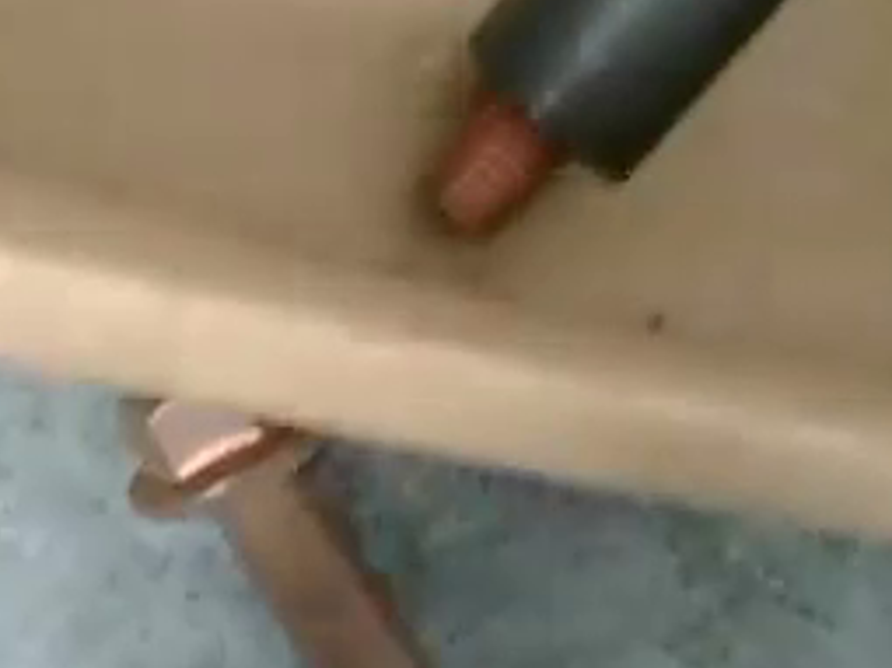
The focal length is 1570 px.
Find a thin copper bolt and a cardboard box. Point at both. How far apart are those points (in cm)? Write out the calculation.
Thin copper bolt: pixel (494, 166), depth: about 13.4 cm
Cardboard box: pixel (12, 43), depth: about 13.2 cm
Offset in the image plane: about 4.1 cm
Depth offset = 13.4 - 13.2 = 0.2 cm
Straight-line distance = sqrt(offset in the image plane^2 + depth offset^2) = sqrt(4.1^2 + 0.2^2) = 4.1 cm
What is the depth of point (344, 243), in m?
0.141
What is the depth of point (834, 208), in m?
0.150
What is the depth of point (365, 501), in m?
0.149
